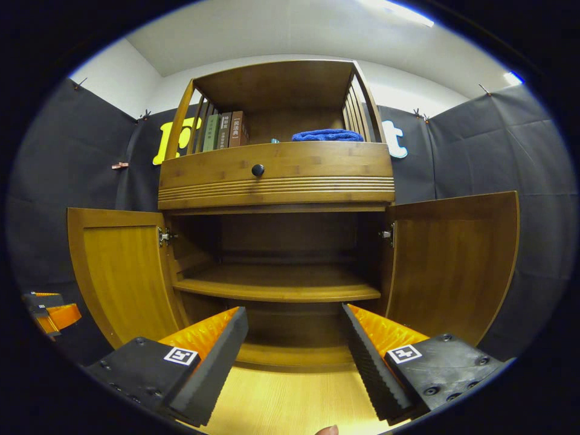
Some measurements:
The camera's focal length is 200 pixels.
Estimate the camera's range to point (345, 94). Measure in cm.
The depth is 62.5 cm.
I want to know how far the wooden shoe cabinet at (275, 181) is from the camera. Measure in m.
Its depth is about 0.374 m.
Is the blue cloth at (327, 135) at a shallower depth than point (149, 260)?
No.
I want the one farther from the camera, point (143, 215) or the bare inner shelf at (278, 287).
The bare inner shelf at (278, 287) is the farther one.
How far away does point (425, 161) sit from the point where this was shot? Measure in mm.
About 970 mm from the camera.
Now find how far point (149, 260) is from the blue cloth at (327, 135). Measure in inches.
Somewhere around 21.9 in.
